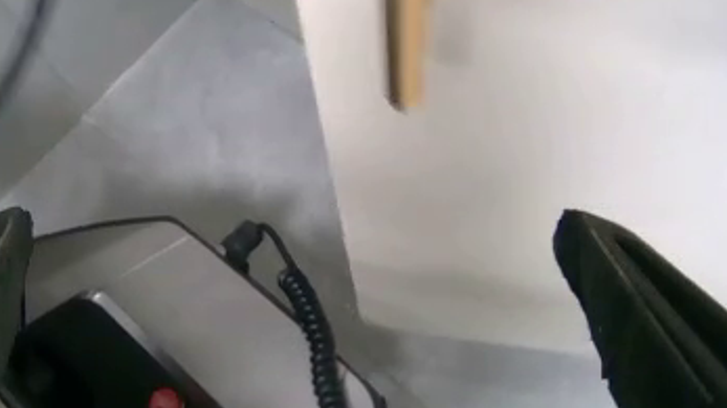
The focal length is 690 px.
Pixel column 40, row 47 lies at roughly 779 mm from the camera.
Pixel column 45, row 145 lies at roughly 865 mm from the camera.
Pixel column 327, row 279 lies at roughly 768 mm from the camera.
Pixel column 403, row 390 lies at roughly 713 mm from the camera.
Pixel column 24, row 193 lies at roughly 861 mm from the camera.
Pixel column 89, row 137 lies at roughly 873 mm from the camera.
